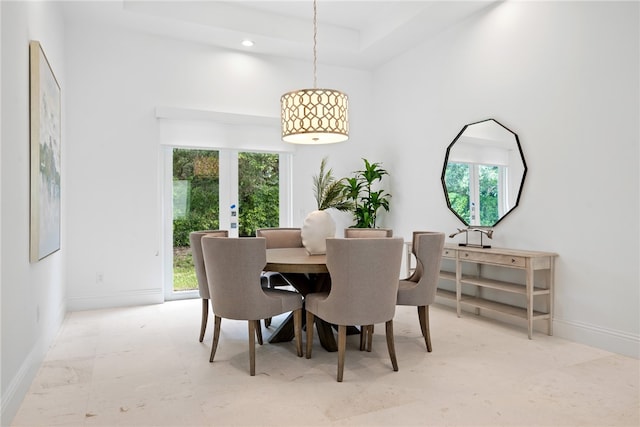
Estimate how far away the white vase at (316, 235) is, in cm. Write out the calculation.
Edges: (317, 210), (317, 254)
Actual size ≈ 34.2 cm
Apparent size = 254 - 210 = 44 px
Focal length ≈ 420 px
Depth = focal length * actual size / apparent size = 420 * 34.2 / 44 = 326.5 cm
